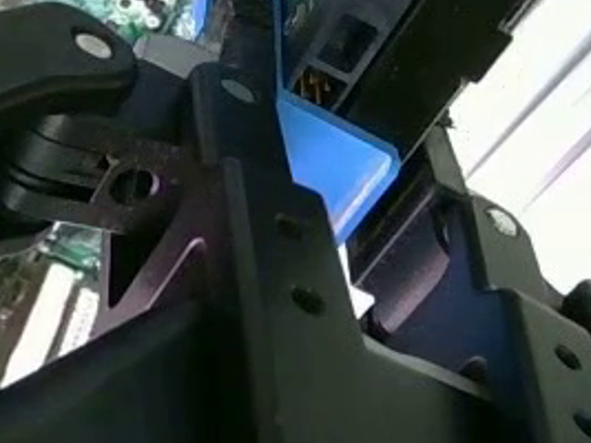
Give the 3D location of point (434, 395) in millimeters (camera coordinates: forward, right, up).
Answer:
(90, 14, -17)

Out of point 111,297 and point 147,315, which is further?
point 111,297

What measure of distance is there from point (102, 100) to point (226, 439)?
0.153ft

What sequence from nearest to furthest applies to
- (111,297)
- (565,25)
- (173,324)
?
(173,324) → (111,297) → (565,25)

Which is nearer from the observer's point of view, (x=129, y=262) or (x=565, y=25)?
(x=129, y=262)

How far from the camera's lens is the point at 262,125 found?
0.353 feet

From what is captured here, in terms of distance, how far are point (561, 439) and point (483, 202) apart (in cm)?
5.2

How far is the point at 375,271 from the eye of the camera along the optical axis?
13.9 centimetres

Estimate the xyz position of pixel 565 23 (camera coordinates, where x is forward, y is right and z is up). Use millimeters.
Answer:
(442, 136, 100)

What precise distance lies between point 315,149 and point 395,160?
0.038 feet

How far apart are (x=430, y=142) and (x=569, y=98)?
1.152ft

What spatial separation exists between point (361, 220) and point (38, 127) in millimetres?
62

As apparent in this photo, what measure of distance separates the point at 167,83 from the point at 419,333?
48 mm

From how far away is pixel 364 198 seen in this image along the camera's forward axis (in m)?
0.128

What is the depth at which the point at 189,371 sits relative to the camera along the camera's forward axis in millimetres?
78

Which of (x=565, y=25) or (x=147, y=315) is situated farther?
(x=565, y=25)

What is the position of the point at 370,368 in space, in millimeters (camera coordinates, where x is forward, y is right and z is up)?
(80, 7, -13)

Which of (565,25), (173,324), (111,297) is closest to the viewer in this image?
(173,324)

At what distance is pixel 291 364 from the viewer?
0.245 feet

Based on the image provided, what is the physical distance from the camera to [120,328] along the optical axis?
3.14 inches

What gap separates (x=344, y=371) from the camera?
78 mm

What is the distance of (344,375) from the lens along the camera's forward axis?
77 mm

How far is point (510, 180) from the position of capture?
49.8cm
